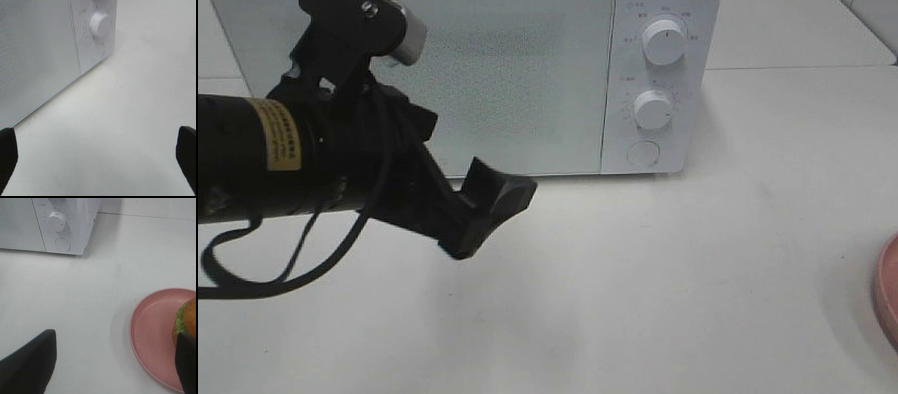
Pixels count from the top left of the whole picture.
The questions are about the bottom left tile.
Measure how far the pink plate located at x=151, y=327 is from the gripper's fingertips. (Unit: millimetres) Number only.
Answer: 279
